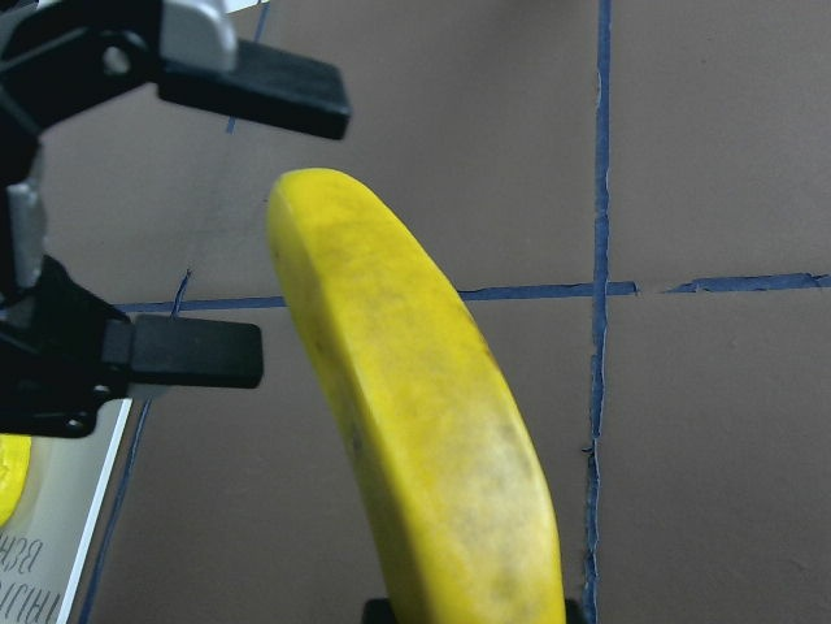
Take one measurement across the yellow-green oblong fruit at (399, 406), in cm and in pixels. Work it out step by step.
Real span ≈ 3.8 cm
Edges: (339, 428), (500, 371)
Apparent span = √((500 − 339)² + (428 − 371)²) = 171 px
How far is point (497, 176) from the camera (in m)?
0.491
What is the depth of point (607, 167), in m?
0.454
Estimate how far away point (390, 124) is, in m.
0.565
